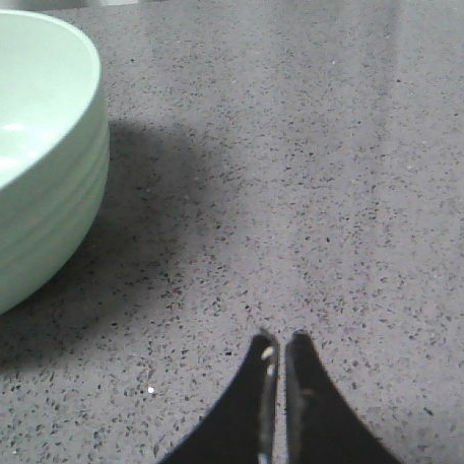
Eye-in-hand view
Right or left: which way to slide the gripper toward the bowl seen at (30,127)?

left

